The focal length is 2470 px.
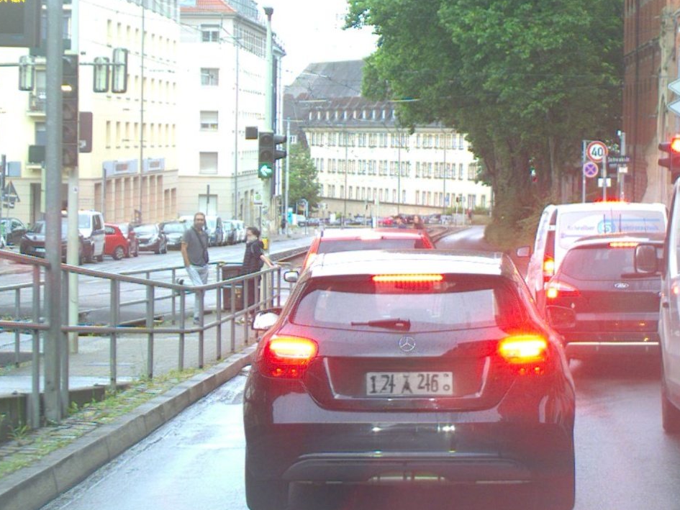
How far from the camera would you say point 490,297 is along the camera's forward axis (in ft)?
41.3

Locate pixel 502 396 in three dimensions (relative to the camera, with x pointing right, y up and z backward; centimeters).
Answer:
(83, -71, -1253)

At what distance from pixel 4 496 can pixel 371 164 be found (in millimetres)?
2698

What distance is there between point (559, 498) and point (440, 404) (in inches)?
31.0

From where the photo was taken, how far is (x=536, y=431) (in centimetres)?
1252

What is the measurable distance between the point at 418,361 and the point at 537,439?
0.72 metres

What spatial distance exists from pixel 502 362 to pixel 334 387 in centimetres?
87

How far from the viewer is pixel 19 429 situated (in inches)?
598

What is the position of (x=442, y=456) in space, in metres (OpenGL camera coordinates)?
(0.52, -1.01, -12.43)

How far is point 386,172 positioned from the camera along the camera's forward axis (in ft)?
41.3

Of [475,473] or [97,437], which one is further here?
[97,437]

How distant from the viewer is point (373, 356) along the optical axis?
1255cm

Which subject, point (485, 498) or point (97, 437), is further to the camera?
point (97, 437)

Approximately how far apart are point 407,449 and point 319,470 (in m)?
0.47

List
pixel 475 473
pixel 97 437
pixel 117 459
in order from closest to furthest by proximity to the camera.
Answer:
pixel 475 473 < pixel 117 459 < pixel 97 437

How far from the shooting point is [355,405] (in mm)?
12585

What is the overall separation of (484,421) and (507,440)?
16 centimetres

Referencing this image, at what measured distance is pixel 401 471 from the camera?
40.3 ft

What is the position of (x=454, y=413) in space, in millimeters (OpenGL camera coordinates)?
(579, -796, -12517)

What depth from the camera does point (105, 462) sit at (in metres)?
15.5

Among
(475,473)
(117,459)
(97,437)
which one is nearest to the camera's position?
(475,473)

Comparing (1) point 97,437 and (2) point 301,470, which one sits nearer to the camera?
(2) point 301,470

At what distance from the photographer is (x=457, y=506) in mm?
12584
